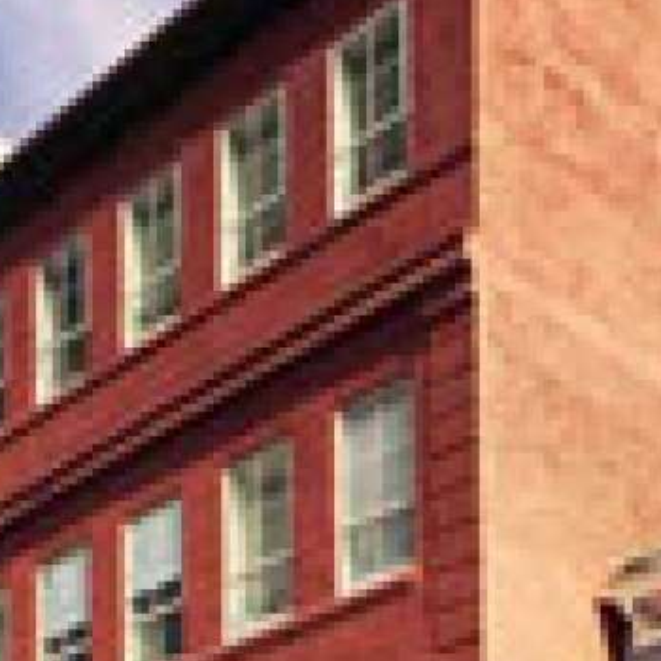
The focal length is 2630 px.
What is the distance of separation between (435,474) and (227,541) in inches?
147

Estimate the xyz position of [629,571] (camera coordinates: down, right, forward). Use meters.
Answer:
(2.36, 2.93, 25.72)

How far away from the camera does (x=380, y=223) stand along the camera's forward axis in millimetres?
26366

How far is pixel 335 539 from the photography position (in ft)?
86.0

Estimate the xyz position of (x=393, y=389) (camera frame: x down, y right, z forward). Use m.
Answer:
(0.59, 0.62, 25.92)

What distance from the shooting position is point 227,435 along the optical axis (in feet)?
92.4

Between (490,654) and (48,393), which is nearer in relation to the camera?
(490,654)

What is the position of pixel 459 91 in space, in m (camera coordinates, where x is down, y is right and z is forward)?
(-2.33, 1.26, 25.65)

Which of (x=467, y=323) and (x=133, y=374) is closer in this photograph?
(x=467, y=323)

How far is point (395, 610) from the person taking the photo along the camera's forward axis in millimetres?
25123

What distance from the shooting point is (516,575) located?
80.5ft

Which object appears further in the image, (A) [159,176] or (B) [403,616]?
(A) [159,176]

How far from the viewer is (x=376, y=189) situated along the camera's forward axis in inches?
1045

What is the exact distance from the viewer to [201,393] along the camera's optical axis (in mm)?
28483

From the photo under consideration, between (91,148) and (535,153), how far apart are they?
7203mm

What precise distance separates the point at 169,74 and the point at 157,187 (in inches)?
51.5

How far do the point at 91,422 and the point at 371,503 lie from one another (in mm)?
5565

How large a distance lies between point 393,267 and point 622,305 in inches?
107

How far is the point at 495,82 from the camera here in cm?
2572

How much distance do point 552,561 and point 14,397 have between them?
376 inches

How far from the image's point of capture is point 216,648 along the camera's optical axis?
27.5 metres
